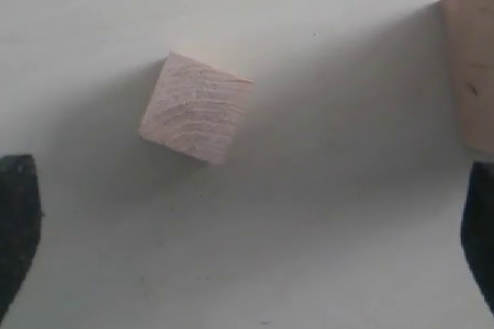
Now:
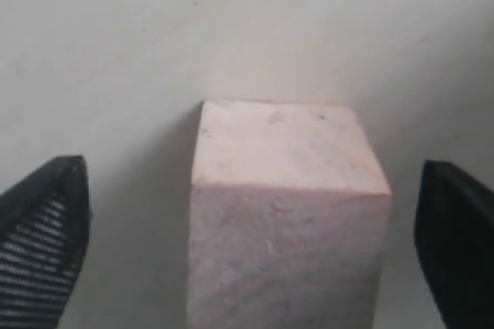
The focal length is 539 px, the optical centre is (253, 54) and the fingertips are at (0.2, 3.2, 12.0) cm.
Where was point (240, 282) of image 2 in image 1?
[174, 108]
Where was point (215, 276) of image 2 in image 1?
[163, 102]
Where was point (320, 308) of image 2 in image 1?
[207, 134]
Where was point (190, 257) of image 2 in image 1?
[155, 89]
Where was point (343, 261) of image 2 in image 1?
[224, 111]
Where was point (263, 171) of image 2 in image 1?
[199, 61]
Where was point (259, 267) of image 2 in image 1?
[186, 102]
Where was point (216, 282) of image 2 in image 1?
[163, 105]
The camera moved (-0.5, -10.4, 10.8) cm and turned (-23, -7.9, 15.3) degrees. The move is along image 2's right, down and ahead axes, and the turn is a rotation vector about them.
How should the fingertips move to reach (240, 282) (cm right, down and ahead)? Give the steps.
Match in image 1: (174, 108)
Lens distortion: small
Without the rotation = (174, 108) rotated by (23, 7.9, -15.3) degrees = (235, -101)
Disparity in y = -101 - 282 = -383 px
Pixels from centre = -101 - 54 = -155 px
Depth = (focal length · move down - pixels from centre · move ahead) / disparity = (539 · (-10.4) - (-155) · 10.8) / (-383) = (-5605.6 - (-1674)) / (-383) = -3931.6 / (-383) = 10.3 cm
Right of the camera = (x - centre x) · depth / focal length = (240 - 253) · 10.3 / 539 = -0.2 cm
Down from the camera = (y - centre y) · depth / focal length = (282 - 54) · 10.3 / 539 = 4.4 cm
Offset = (right, down, depth) - fingertips = (-0.2, 4.4, 10.3) - (0.2, 3.2, 12.0) = (-0.4, 1.2, -1.7) cm
Between the fingers? yes
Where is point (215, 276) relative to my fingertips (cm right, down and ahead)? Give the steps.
Match in image 1: (163, 102)
Lens distortion: small
Without the rotation = (163, 102) rotated by (23, 7.9, -15.3) degrees = (223, -104)
Disparity in y = -104 - 276 = -380 px
Pixels from centre = -104 - 54 = -158 px
Depth = (focal length · move down - pixels from centre · move ahead) / disparity = (539 · (-10.4) - (-158) · 10.8) / (-380) = (-5605.6 - (-1706.4)) / (-380) = -3899.2 / (-380) = 10.3 cm
Right of the camera = (x - centre x) · depth / focal length = (215 - 253) · 10.3 / 539 = -0.7 cm
Down from the camera = (y - centre y) · depth / focal length = (276 - 54) · 10.3 / 539 = 4.2 cm
Offset = (right, down, depth) - fingertips = (-0.7, 4.2, 10.3) - (0.2, 3.2, 12.0) = (-0.9, 1.0, -1.7) cm
Between the fingers? yes
